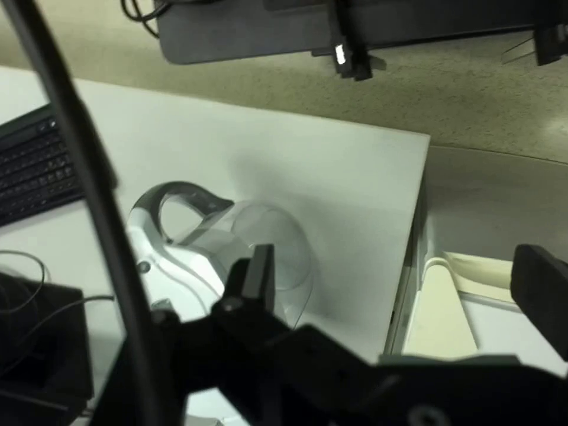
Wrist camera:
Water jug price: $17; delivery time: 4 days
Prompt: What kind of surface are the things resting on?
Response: They are on a smooth white surface that looks like a tabletop.

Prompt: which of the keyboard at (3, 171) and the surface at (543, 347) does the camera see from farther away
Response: the keyboard at (3, 171)

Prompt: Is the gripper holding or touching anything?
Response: The black gripper is in front of a clear and white pitcher-like container, but it's hard to tell whether it is touching it.

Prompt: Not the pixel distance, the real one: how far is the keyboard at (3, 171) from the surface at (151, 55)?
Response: 30.7 inches

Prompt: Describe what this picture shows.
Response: A black gripper reaches over a white surface with a clear and white pitcher-like container lying on it, with part of a black keyboard at the left and a pale, speckled floor beyond the edge.

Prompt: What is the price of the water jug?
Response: $17

